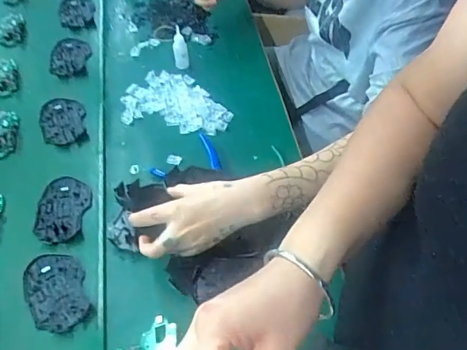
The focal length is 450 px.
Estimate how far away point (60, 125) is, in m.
0.759
